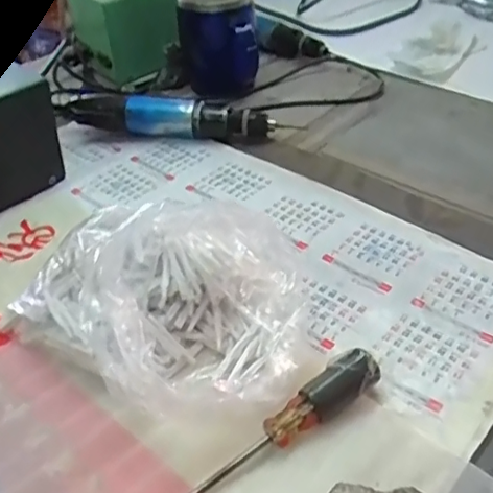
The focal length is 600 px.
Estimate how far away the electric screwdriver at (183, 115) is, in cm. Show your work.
Edge pixels: (60, 110), (279, 124)
Physical span across the line of sight ≈ 23.0 cm
Span in pixels = sqrt((279 - 60)^2 + (124 - 110)^2) = 219 px
Depth = focal length * physical span / span in pixels = 600 * 23.0 / 219 = 63.0 cm
